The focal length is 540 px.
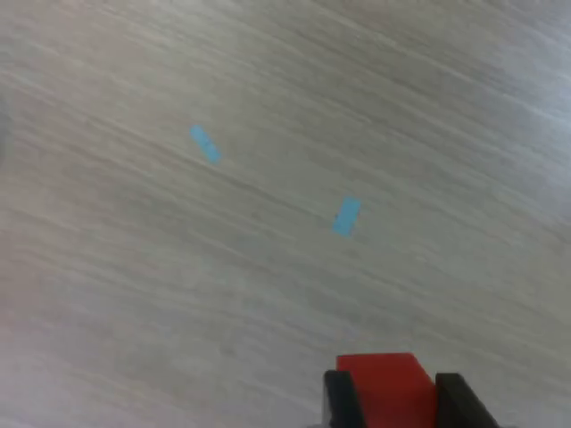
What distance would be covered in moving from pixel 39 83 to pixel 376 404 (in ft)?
0.829

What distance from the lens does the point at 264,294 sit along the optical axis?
34.1 cm

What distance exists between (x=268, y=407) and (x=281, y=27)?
0.796 feet

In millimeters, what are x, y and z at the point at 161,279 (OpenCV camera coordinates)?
(-76, 40, 340)

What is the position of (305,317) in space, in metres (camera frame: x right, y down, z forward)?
(0.013, 0.065, 0.345)

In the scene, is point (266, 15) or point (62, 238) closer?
point (266, 15)

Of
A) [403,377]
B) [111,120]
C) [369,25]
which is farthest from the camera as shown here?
[111,120]

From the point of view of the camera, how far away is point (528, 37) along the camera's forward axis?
0.937 feet

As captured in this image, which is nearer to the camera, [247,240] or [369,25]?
[369,25]

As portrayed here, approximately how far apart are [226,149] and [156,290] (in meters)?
0.102

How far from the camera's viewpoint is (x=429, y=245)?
326 millimetres

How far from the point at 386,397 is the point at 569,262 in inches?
8.85

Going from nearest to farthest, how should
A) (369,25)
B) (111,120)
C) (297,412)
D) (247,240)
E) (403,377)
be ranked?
(403,377)
(369,25)
(111,120)
(247,240)
(297,412)

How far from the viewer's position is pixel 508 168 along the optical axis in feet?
1.014

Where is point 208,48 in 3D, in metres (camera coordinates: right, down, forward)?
(-0.041, -0.089, 0.293)

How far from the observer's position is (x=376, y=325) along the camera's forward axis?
0.345m

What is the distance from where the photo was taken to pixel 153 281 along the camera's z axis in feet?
1.118

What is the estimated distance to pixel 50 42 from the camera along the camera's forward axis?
0.967ft

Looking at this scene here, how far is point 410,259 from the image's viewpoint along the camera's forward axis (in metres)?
0.329

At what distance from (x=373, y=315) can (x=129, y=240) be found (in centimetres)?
15.7

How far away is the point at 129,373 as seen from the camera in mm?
364

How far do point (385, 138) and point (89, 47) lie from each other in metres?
0.168

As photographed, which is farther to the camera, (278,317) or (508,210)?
(278,317)
